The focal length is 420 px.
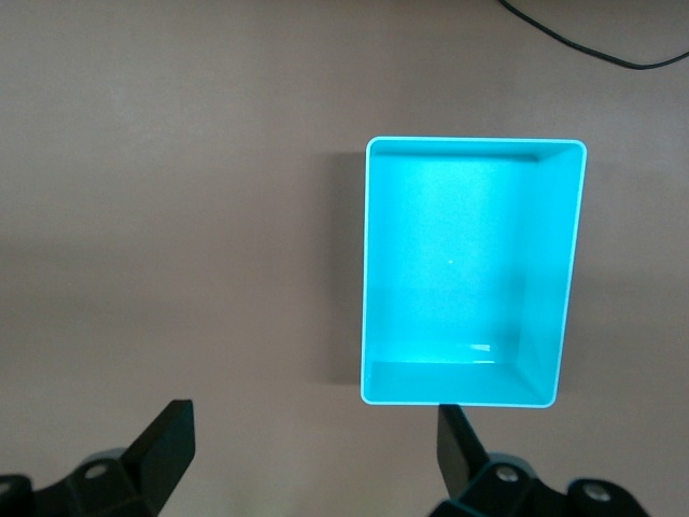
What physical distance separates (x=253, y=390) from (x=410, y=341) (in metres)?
0.247

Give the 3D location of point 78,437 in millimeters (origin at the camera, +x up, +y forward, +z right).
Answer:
(-280, 650, -424)

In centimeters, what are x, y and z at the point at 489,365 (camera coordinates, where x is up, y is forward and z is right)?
(-15.3, 60.2, 20.6)

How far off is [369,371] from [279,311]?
0.502 feet

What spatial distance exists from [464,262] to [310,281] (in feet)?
0.710

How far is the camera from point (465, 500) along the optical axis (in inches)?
3.71

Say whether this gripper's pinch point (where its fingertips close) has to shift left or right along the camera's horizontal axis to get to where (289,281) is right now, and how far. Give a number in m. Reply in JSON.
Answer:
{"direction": "left", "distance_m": 0.071}

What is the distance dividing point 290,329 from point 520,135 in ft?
1.351

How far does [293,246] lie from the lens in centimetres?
58.0

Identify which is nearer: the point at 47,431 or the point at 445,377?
the point at 445,377

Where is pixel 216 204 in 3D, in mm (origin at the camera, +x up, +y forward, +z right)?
(77, 571, -179)

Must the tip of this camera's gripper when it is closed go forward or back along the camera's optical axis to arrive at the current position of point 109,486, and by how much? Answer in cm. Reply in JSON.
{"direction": "back", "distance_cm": 6.3}

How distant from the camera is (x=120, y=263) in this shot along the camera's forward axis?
1.938ft

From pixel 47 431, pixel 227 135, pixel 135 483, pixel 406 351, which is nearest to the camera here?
pixel 135 483

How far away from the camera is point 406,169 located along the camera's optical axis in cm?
55.5

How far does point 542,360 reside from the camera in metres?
0.534

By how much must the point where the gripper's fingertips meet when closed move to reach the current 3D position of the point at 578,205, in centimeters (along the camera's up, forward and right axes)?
(12.1, 29.7, 26.9)

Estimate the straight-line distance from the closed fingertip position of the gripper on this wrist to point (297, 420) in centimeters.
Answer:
51.0

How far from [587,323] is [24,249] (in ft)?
2.666

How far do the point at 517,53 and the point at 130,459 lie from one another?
1.924 feet

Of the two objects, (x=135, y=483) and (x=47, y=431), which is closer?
(x=135, y=483)

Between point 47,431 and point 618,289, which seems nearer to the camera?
point 618,289

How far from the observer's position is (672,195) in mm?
554

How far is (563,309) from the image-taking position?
0.486 meters

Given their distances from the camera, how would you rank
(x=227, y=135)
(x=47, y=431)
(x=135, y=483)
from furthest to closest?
(x=47, y=431), (x=227, y=135), (x=135, y=483)

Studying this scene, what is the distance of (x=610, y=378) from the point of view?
60.8 centimetres

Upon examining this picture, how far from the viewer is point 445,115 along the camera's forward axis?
0.541m
